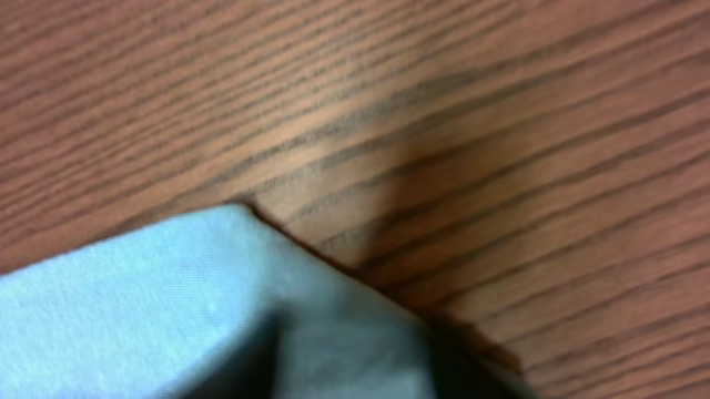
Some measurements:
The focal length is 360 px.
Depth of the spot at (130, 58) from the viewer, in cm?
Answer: Looks like 10.6 centimeters.
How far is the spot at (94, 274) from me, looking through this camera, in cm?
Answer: 11.4 centimeters.
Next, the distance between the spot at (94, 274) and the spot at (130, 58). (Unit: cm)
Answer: Close to 6.9 centimeters.
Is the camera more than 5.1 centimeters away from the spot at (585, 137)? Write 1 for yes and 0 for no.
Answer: 1
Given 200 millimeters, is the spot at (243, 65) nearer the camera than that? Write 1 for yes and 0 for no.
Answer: 1
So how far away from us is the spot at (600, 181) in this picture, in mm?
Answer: I'd estimate 101 millimeters.
